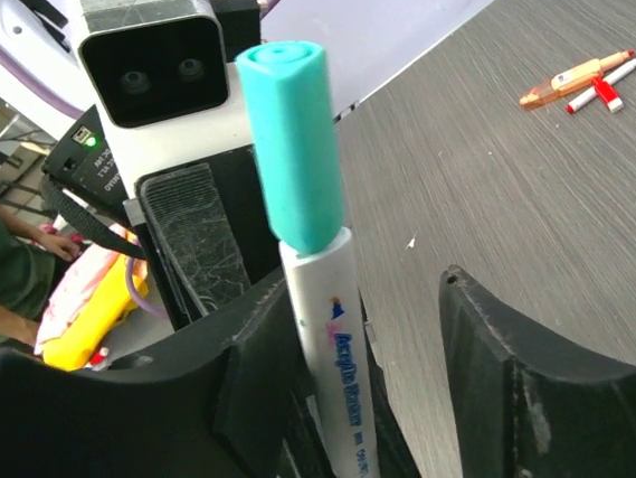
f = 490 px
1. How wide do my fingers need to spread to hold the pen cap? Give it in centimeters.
about 1.2 centimeters
